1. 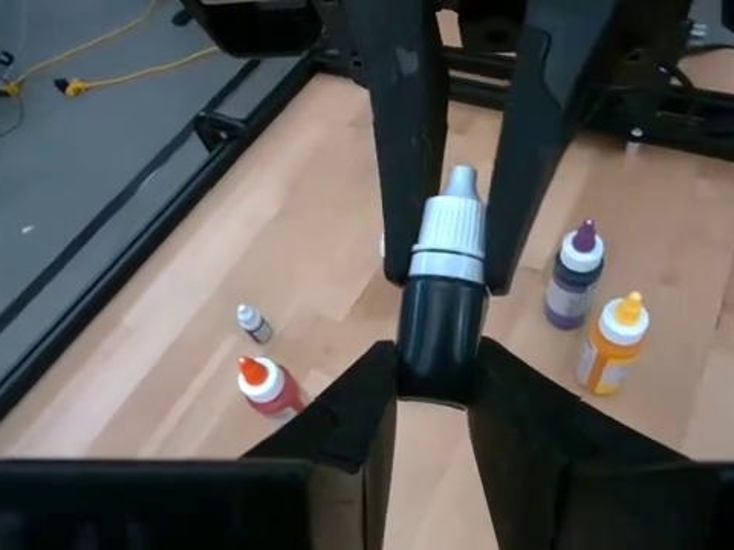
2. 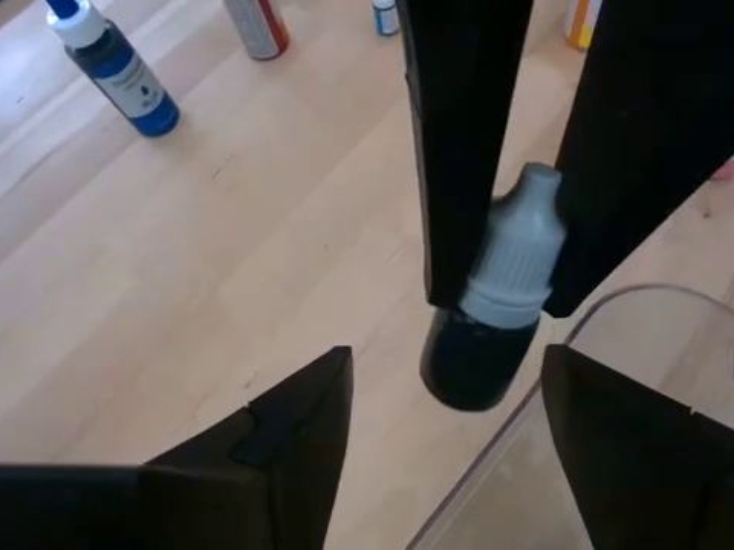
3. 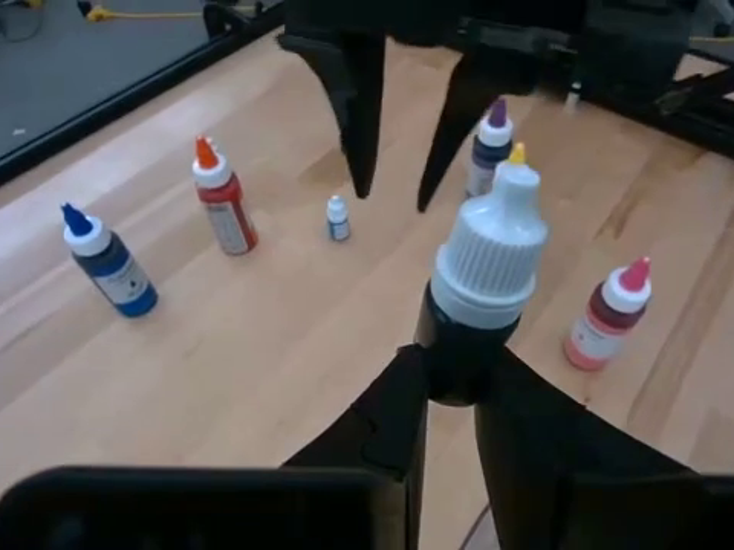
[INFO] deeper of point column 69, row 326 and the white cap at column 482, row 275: Point column 69, row 326.
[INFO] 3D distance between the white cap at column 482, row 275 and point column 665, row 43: 126 mm.
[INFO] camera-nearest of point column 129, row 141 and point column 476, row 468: Point column 476, row 468.
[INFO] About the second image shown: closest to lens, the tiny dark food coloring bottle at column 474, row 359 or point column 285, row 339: The tiny dark food coloring bottle at column 474, row 359.
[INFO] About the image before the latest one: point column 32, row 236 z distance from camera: 353 mm.
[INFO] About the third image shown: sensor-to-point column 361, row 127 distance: 213 mm.
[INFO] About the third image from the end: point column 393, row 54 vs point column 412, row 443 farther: Point column 412, row 443.
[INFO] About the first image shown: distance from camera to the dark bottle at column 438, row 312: 97 mm.
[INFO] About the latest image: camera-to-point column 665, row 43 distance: 151 mm.
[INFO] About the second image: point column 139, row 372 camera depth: 301 mm.
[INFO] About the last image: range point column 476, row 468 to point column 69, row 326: 441 mm.
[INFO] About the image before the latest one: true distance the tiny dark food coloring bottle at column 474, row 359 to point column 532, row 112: 289 mm.
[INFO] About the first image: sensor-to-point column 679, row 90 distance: 496 mm.
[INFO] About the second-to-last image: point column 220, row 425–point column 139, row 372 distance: 263 mm.
